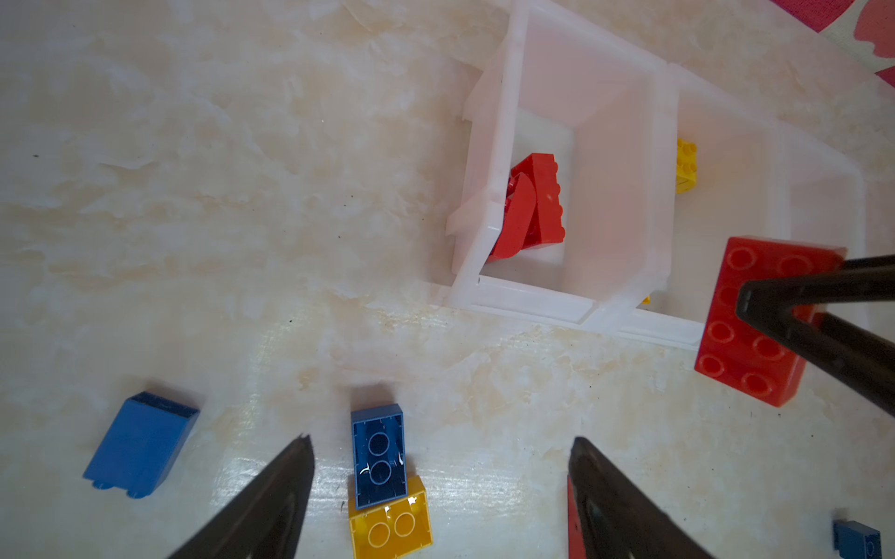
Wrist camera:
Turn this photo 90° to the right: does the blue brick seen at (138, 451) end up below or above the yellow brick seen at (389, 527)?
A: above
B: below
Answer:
A: above
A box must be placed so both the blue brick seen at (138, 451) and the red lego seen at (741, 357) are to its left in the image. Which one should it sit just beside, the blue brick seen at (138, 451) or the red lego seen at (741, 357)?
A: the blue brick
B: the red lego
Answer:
B: the red lego
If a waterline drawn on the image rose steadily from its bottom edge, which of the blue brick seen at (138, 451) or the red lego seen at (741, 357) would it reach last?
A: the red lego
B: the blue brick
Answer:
A: the red lego
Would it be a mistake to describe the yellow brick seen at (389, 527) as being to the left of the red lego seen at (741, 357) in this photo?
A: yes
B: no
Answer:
B: no
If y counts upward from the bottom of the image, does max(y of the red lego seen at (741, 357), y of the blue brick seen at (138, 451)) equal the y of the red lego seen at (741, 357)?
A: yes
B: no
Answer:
A: yes
